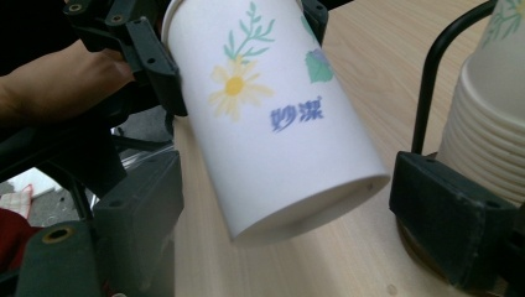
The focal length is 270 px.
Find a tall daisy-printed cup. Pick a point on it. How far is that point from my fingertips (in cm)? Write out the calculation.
Where the fingertips would meet: pixel (283, 163), depth ≈ 11.2 cm
Tall daisy-printed cup: pixel (296, 170), depth ≈ 6.0 cm
Forward = object depth − fingertip depth = 6.0 − 11.2 = -5.2 cm
Right of the fingertips ≈ -0.1 cm
Down from the fingertips ≈ -0.2 cm
Straight-line distance = √(forward² + right² + down²) = √((-5.2)² + (-0.1)² + (-0.2)²) = 5.2 cm
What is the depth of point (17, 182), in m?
1.642
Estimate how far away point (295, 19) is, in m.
0.075
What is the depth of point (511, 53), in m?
0.094
